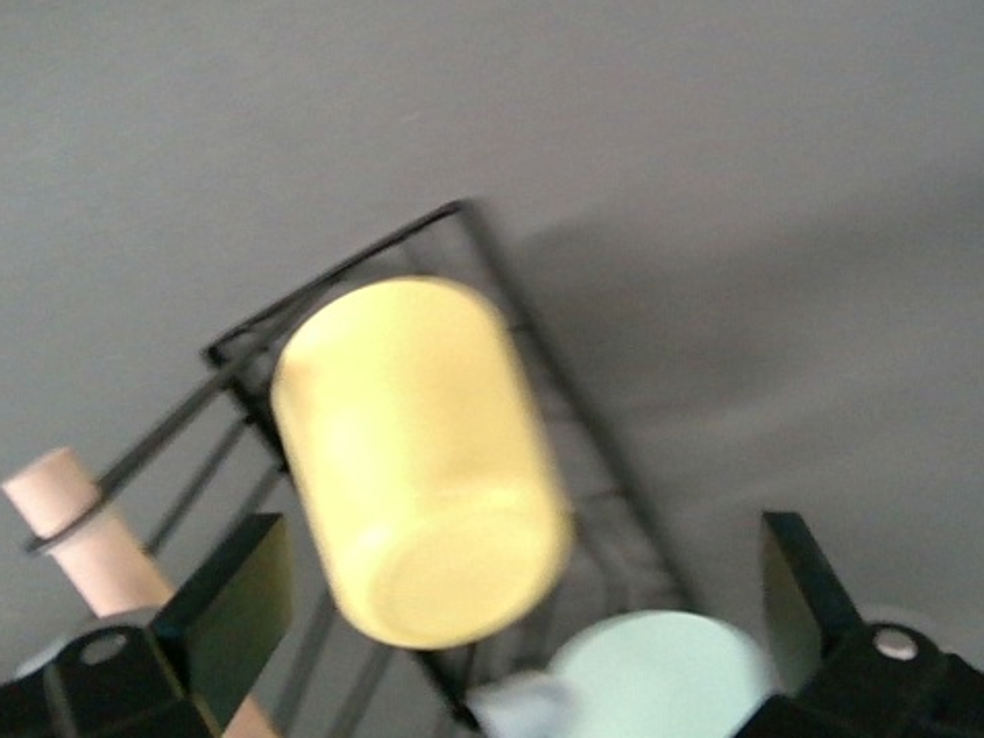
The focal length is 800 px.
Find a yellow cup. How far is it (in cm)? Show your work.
Location: (402, 400)
Edge pixels: (362, 288), (480, 637)
Size in the image = √((480 - 362)² + (637 - 288)²) = 368 px
Physical size ≈ 9.9 cm
Distance from the camera = focal length × physical size / size in the image = 800 × 9.9 / 368 = 21.5 cm
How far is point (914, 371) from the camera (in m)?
0.336
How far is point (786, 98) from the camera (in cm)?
30.8
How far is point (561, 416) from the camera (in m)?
0.351
